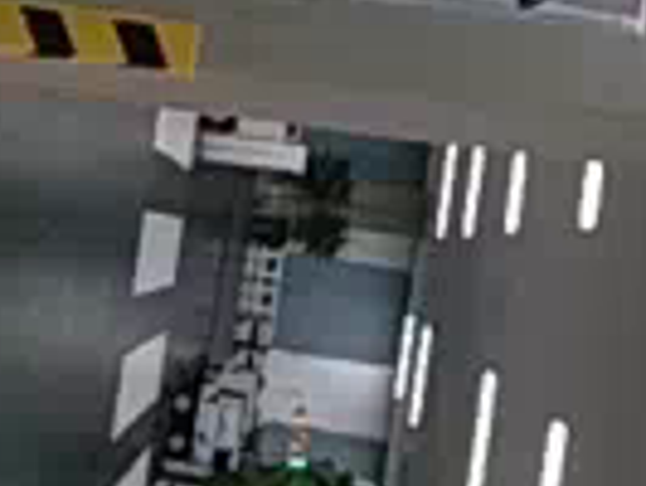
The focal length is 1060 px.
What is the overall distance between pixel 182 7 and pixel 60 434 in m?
3.54

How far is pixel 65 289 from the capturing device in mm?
4831

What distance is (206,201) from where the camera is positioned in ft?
32.25

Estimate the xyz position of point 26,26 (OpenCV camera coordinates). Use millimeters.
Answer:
(-597, -434, 2049)

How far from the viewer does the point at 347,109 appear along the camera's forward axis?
2375 mm

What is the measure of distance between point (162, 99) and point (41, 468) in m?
2.77

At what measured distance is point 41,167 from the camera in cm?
407.9

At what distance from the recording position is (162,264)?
779.5 centimetres

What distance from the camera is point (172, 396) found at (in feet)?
31.04

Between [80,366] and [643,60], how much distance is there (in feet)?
12.81

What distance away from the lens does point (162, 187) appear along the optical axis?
24.026 feet

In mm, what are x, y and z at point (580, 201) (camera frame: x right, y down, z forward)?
(1571, -261, 6726)

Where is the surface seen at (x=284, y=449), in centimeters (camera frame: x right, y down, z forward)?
(-46.8, 228.7, 1177.0)

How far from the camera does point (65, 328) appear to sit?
15.961ft

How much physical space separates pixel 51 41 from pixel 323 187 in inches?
388.32

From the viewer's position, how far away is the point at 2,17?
6.694 feet
